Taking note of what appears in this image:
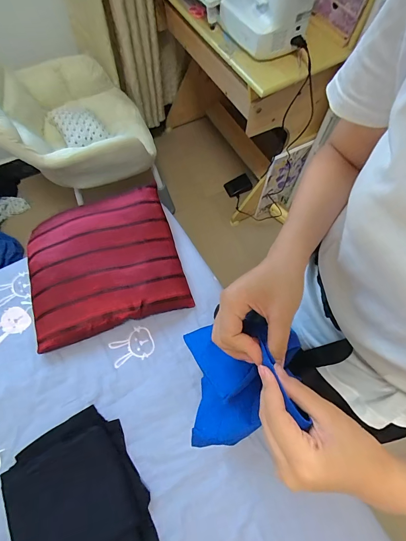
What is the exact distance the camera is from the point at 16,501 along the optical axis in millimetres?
614

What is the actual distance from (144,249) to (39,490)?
607 mm

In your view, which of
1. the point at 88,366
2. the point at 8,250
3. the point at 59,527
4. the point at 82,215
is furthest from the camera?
the point at 8,250

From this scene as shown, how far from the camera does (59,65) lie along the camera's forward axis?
1.097 meters

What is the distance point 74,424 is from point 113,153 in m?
0.851

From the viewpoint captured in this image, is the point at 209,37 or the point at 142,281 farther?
the point at 209,37

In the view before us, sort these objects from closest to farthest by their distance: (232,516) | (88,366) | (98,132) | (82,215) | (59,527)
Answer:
(59,527) < (232,516) < (88,366) < (82,215) < (98,132)

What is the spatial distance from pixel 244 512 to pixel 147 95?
166.6cm

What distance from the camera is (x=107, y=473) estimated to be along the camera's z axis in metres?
0.685

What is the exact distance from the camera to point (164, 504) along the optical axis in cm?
69.6

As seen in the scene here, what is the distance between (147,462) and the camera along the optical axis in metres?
0.736

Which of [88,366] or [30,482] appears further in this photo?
[88,366]

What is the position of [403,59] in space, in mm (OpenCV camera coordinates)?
(142, -151, 216)

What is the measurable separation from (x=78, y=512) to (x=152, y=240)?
0.675 m

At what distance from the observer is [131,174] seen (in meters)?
1.186

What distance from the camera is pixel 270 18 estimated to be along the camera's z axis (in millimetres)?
819

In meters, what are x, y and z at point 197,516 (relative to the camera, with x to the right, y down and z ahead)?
(-0.013, 0.559, 0.687)

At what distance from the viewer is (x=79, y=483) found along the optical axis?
66.3 cm

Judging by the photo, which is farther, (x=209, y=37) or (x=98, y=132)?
(x=98, y=132)

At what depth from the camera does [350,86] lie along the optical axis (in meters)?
0.273

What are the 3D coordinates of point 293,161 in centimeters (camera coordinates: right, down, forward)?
(38.0, -45.9, 127.2)

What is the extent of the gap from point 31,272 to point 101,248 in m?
0.200

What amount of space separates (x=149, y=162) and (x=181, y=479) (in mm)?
1042
